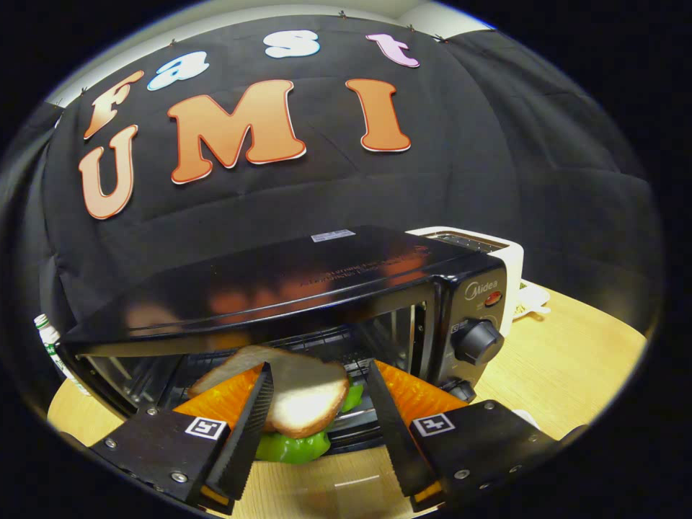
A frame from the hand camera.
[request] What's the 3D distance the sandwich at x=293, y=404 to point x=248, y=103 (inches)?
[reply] 26.1
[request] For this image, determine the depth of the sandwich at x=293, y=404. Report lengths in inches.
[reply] 5.5
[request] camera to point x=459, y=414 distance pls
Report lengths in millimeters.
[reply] 66
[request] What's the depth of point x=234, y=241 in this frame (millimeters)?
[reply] 485
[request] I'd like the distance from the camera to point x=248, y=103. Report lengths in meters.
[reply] 0.420
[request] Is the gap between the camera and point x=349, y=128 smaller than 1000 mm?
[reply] yes
